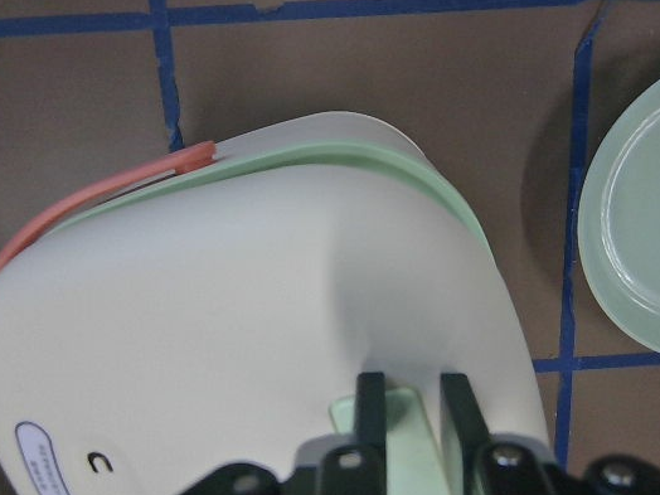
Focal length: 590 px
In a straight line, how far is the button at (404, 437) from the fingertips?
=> 37 millimetres.
